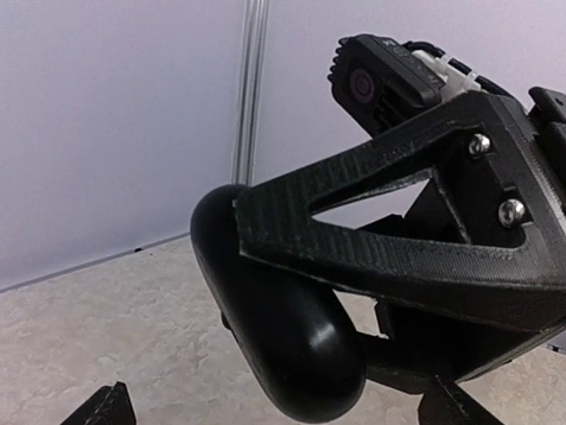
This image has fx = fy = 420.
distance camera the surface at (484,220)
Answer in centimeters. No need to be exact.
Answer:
9 cm
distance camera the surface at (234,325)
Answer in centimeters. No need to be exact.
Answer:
9 cm
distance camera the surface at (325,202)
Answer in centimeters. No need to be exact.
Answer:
9 cm
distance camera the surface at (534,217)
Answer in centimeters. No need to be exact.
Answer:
8 cm
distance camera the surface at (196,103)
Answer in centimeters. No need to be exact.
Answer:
72 cm
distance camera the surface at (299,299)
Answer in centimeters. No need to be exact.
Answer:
9 cm
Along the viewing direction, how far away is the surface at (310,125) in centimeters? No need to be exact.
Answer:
75 cm
